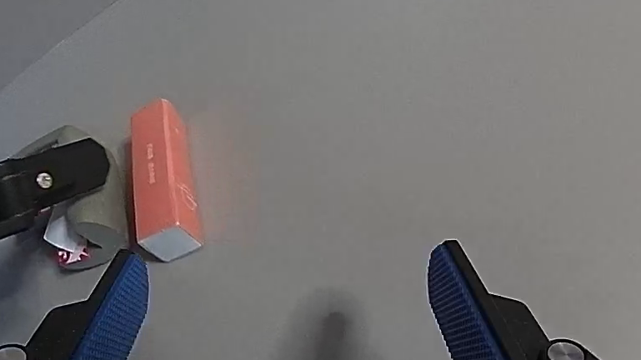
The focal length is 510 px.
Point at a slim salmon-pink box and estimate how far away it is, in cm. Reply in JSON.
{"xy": [169, 228], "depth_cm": 17.4}
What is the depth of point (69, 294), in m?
0.20
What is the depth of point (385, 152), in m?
0.18
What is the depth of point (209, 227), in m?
0.19
